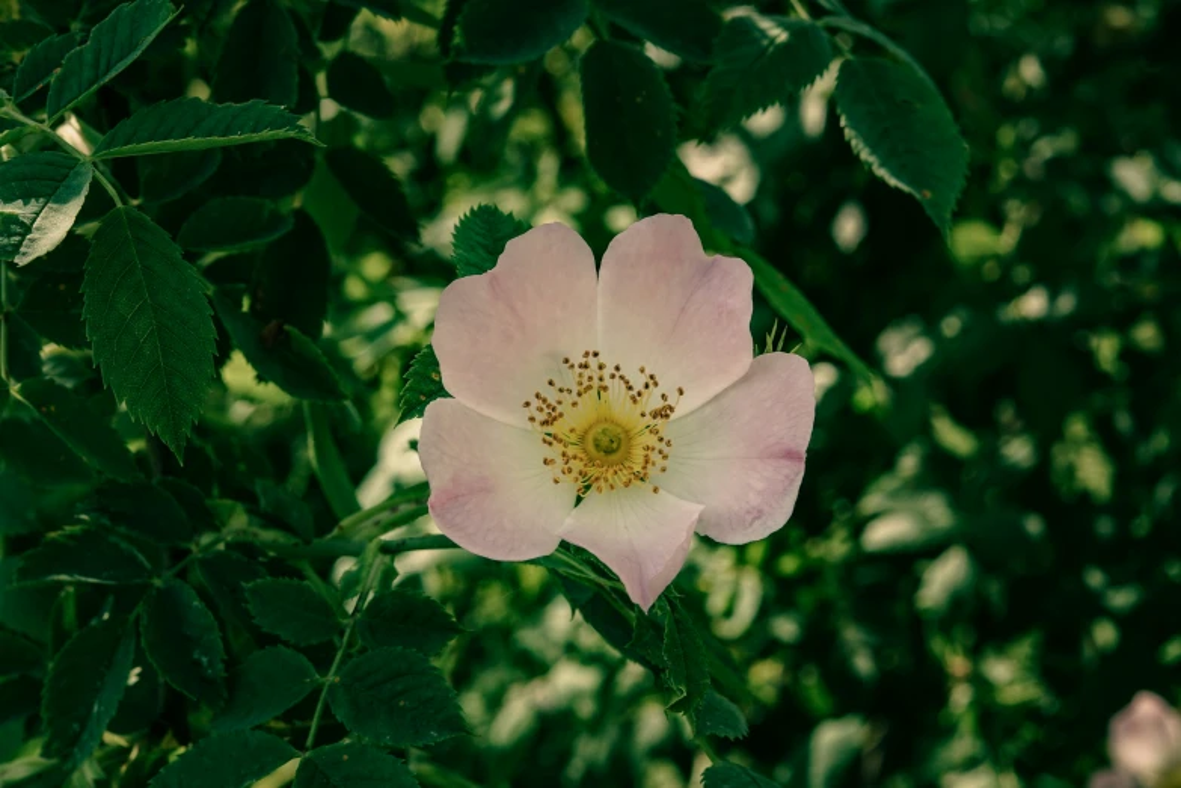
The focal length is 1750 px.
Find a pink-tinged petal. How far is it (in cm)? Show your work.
Location: (674, 310)
Endpoints: (629, 227), (720, 390)
Size in the image = sqrt((720 - 629)^2 + (390 - 227)^2) = 187 px
True size ≈ 2.4 cm
Depth = focal length * true size / size in the image = 1750 * 2.4 / 187 = 22.5 cm
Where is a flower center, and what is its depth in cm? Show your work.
Location: (604, 424)
Endpoints: (533, 396), (668, 452)
Size in the image = sqrt((668 - 533)^2 + (452 - 396)^2) = 146 px
True size ≈ 2.0 cm
Depth = focal length * true size / size in the image = 1750 * 2.0 / 146 = 24.0 cm
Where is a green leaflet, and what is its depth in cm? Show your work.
Location: (150, 325)
Endpoints: (119, 207), (180, 455)
Size in the image = sqrt((180 - 119)^2 + (455 - 207)^2) = 255 px
True size ≈ 3.1 cm
Depth = focal length * true size / size in the image = 1750 * 3.1 / 255 = 21.3 cm
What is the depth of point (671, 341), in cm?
23.3
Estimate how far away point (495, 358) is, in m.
0.226
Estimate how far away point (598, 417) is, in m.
0.247
